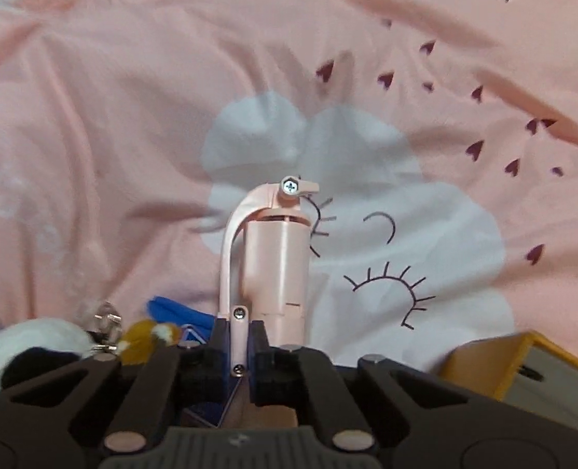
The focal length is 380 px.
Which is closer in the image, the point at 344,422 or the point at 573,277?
the point at 344,422

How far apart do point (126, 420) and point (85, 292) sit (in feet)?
0.651

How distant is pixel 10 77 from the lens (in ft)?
0.611

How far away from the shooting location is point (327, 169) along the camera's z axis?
25.0 cm

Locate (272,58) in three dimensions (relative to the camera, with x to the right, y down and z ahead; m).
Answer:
(-0.008, -0.112, 0.229)

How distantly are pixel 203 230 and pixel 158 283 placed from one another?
0.044 meters

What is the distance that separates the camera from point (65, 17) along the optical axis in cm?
26.4

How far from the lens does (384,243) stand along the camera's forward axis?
243 mm

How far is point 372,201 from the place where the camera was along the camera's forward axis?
248mm

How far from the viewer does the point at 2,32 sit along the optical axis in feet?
0.782

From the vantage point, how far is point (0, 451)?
4.2 cm

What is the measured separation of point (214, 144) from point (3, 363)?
0.174 metres

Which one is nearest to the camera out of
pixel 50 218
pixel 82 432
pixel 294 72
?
pixel 82 432

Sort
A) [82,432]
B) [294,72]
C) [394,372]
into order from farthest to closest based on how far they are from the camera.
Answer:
1. [294,72]
2. [394,372]
3. [82,432]

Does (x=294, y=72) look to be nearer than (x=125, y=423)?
No

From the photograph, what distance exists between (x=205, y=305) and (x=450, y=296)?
14.9 centimetres

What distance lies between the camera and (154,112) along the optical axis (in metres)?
0.215

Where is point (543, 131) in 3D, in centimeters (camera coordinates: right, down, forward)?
(19.5, -7.6, 24.1)

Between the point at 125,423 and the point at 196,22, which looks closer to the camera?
the point at 125,423

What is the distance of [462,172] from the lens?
0.237m

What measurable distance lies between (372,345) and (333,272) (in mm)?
52

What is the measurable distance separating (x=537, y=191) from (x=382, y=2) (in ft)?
0.654

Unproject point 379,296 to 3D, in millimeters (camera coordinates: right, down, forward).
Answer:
(55, 37, 227)
